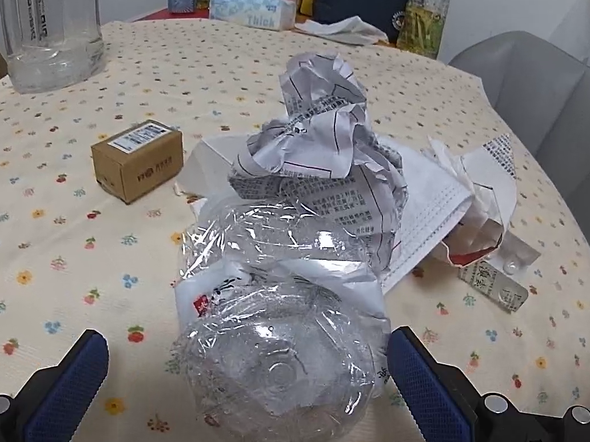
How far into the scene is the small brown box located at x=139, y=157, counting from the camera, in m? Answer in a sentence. From the lens, the small brown box located at x=139, y=157 is about 0.177 m away.
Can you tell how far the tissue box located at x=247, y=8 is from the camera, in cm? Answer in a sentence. The distance from the camera to the tissue box located at x=247, y=8 is 50.6 cm.
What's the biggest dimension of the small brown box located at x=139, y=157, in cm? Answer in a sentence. The length of the small brown box located at x=139, y=157 is about 5.5 cm.
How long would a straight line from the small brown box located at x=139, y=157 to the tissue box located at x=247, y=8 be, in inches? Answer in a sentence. distance from the small brown box located at x=139, y=157 to the tissue box located at x=247, y=8 is roughly 18.8 in
